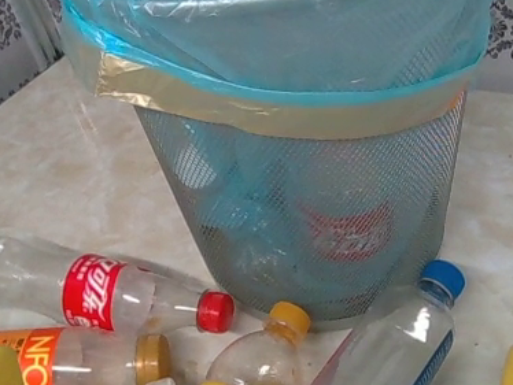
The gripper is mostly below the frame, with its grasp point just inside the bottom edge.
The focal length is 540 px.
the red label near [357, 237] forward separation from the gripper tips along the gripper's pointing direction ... 23.5 cm
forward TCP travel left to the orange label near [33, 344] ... 21.9 cm
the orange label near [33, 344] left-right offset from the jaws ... left by 15.8 cm
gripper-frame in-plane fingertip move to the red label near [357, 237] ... right by 6.6 cm, down by 12.5 cm
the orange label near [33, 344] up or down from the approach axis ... down
